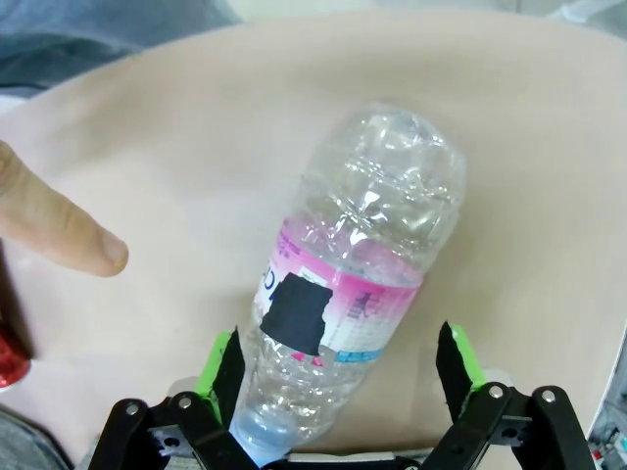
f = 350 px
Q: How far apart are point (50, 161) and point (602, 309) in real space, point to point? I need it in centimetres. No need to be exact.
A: 32 centimetres
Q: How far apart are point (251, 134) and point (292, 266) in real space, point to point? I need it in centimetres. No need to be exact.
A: 7 centimetres
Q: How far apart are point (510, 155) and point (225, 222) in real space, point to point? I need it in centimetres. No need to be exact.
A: 13 centimetres
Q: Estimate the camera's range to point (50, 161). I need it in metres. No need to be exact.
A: 0.16 metres
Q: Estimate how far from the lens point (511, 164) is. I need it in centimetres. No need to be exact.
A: 14 centimetres
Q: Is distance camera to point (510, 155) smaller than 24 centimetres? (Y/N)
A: Y
